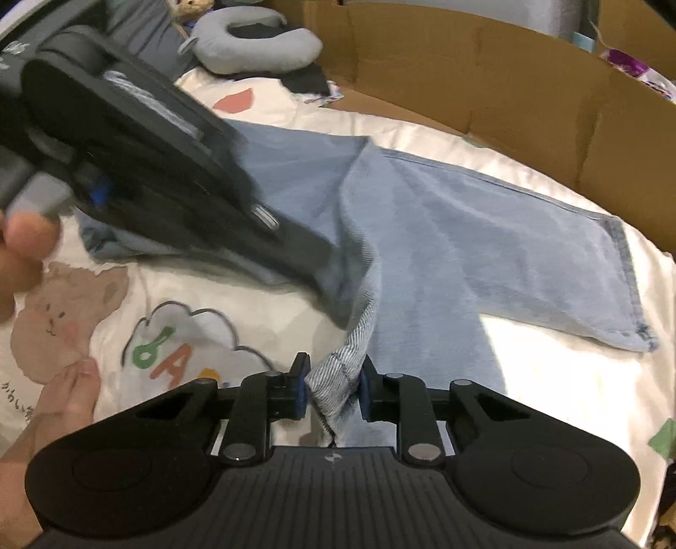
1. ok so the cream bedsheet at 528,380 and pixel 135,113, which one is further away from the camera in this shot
The cream bedsheet at 528,380.
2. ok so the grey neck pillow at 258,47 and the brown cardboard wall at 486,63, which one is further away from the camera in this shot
The grey neck pillow.
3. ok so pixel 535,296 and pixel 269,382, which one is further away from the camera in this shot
Pixel 535,296.
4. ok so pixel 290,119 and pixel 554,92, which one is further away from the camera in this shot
Pixel 290,119.
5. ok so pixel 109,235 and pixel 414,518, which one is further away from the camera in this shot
Pixel 109,235.
